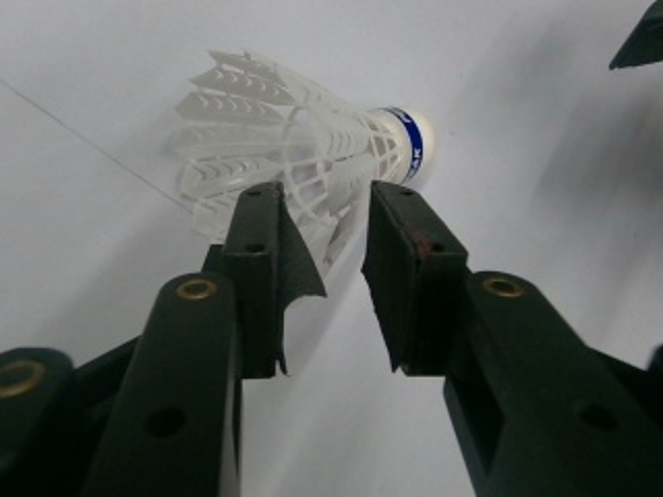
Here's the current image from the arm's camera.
1. depth of point (442, 83)
Use m. Answer in JSON.
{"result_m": 0.184}
2. Estimate the distance from the camera to point (3, 83). Use m. Answer in JSON.
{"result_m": 0.122}
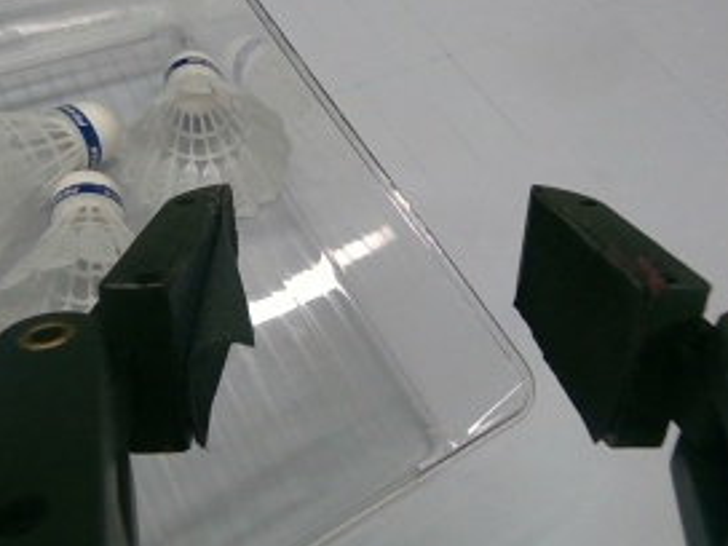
3. depth of point (707, 459)
Use m. Answer in JSON.
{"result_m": 0.072}
4. Estimate the distance from the camera to point (547, 461). Use m. Answer in JSON.
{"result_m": 0.220}
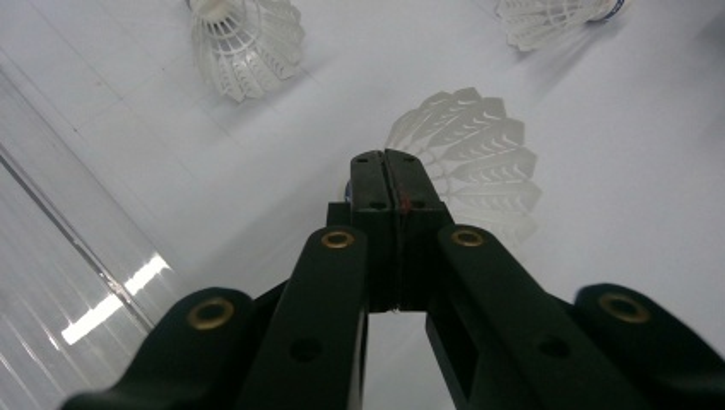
5. depth of point (624, 91)
Use m. Answer in JSON.
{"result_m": 0.235}
6. Estimate the distance from the camera to point (595, 243). Use m. Answer in JSON.
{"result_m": 0.206}
